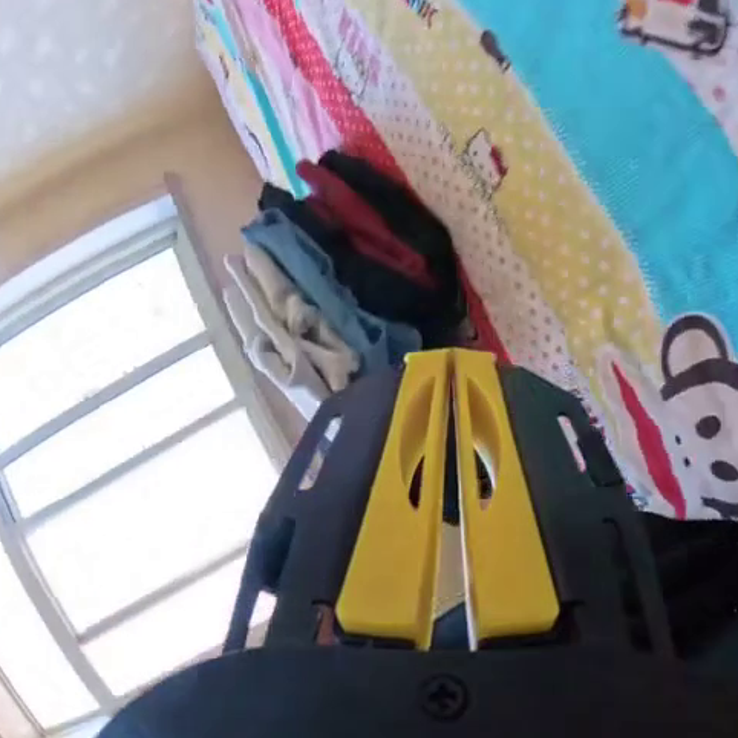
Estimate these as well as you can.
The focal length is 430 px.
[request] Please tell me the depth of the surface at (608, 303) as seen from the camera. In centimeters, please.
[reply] Approximately 16.8 cm.
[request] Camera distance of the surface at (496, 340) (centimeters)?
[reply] It's 27.9 cm away.
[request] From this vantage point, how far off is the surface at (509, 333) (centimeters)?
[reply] The surface at (509, 333) sits about 25.7 cm away.
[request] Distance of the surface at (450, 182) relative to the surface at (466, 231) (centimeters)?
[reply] They're about 3.1 cm apart.
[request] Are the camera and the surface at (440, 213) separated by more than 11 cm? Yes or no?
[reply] Yes
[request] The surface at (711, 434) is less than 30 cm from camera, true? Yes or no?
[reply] Yes
